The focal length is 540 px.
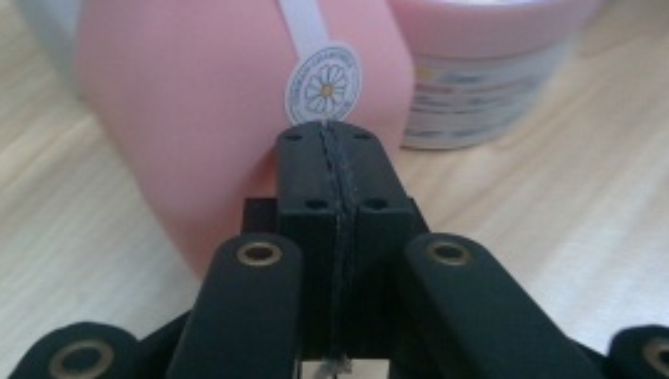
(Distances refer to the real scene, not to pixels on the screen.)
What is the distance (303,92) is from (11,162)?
14.3cm

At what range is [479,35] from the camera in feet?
0.466

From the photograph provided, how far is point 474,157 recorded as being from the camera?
19.5 centimetres

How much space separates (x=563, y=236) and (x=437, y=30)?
0.084 m

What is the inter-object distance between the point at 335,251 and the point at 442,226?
10.7 centimetres

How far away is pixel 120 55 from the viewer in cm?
9.9

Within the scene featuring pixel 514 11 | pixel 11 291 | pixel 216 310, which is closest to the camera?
pixel 216 310

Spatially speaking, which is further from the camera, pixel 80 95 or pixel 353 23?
pixel 80 95

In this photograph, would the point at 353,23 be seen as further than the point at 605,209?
No

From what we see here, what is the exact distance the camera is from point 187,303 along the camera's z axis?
167 millimetres

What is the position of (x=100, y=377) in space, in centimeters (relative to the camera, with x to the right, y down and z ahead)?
(-2.4, 1.9, 5.4)

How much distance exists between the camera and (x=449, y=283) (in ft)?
0.227

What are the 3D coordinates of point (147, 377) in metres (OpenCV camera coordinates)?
(-0.021, 0.021, 0.060)

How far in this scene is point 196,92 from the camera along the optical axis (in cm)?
10.8

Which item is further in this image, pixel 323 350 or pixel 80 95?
pixel 80 95

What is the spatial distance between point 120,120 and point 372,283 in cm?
7.2

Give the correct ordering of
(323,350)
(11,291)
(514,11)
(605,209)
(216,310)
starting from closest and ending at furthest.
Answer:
1. (216,310)
2. (323,350)
3. (514,11)
4. (11,291)
5. (605,209)

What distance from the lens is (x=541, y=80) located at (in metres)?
0.177

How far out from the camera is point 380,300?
83mm

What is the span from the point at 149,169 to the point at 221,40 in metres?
0.033

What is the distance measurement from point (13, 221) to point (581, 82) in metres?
0.213

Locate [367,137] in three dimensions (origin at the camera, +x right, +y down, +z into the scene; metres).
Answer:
(0.006, -0.010, 0.102)

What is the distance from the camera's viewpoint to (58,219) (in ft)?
0.583
